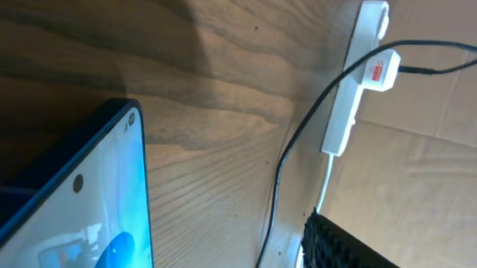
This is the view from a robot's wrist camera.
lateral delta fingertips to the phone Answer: 1.2 in to the left.
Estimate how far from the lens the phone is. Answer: 2.4 in.
